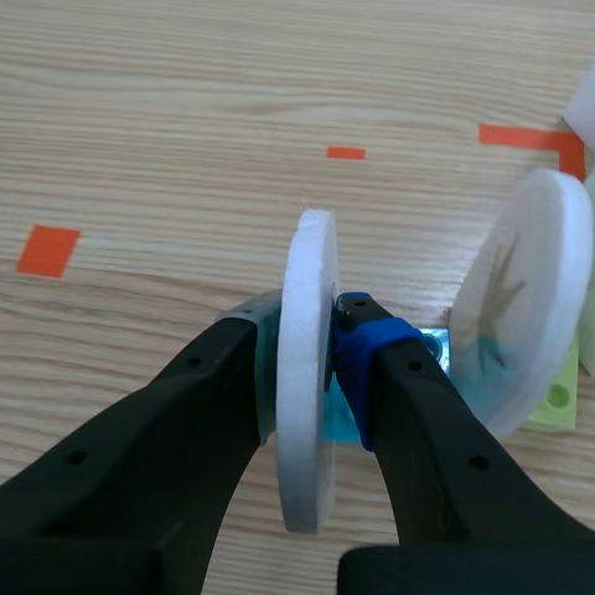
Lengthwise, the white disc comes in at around 0.061 metres.
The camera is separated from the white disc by 0.089 metres.
